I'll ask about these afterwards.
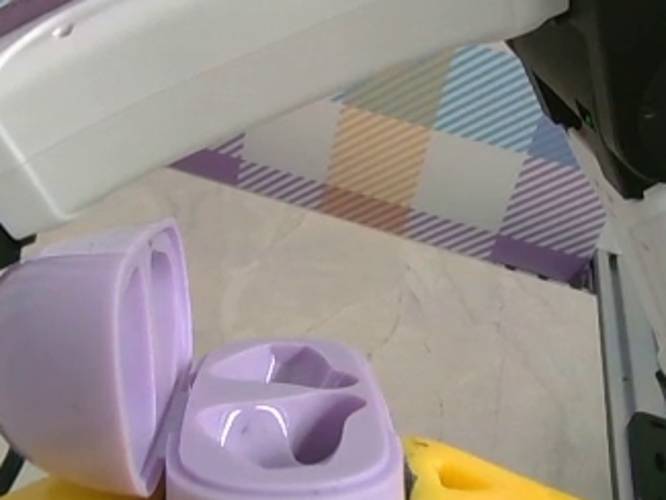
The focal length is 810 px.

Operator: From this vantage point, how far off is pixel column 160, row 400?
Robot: 76 millimeters.
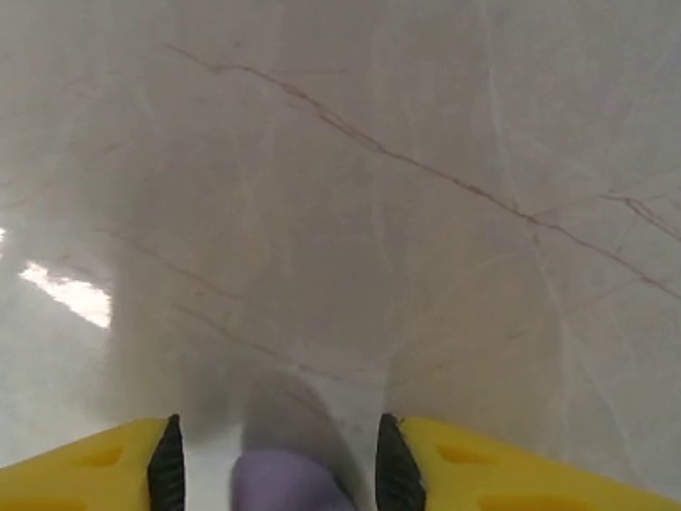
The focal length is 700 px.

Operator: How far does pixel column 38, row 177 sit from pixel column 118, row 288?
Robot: 18 millimeters.
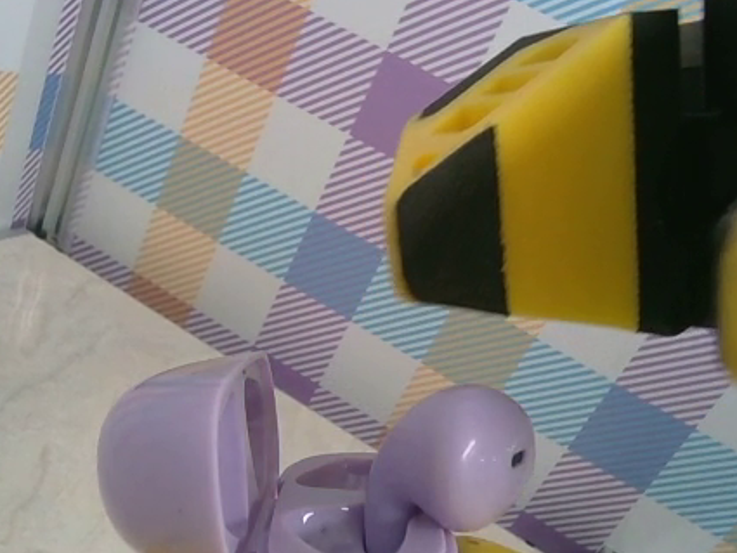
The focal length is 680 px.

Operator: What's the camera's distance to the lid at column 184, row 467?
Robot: 59 millimeters.
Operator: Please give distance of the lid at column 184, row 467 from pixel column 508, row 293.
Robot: 65 millimeters.
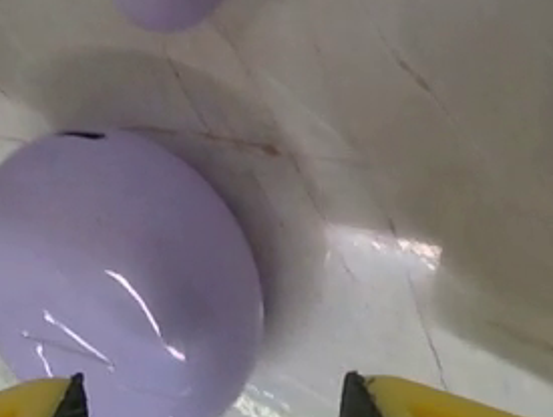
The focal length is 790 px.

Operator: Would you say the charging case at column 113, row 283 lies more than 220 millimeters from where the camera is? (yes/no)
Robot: No.
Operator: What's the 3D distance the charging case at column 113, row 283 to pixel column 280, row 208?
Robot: 25 millimeters.
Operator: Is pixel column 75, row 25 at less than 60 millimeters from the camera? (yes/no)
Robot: No.
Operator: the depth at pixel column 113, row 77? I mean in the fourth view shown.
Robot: 116 millimeters.
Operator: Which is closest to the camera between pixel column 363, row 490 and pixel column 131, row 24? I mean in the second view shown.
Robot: Pixel column 131, row 24.
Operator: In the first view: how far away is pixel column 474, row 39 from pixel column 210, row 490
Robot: 194 millimeters.
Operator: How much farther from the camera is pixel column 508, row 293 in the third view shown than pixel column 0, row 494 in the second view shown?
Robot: 40 millimeters.
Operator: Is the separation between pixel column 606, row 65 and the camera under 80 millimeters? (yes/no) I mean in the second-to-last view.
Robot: No.
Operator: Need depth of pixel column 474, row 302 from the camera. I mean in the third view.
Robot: 105 millimeters.
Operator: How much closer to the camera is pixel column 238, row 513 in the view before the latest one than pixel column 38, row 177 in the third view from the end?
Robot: 21 millimeters.
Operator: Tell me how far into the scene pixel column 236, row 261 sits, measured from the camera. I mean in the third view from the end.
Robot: 89 millimeters.
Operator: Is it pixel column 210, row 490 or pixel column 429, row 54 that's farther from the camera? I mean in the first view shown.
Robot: Pixel column 429, row 54.
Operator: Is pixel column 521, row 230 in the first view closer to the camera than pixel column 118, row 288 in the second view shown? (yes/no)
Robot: No.
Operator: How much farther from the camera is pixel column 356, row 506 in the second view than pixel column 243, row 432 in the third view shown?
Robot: 32 millimeters.
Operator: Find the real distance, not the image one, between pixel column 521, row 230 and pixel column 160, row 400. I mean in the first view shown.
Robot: 735 millimeters.
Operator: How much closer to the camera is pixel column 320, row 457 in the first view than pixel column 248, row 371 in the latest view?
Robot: 39 millimeters.
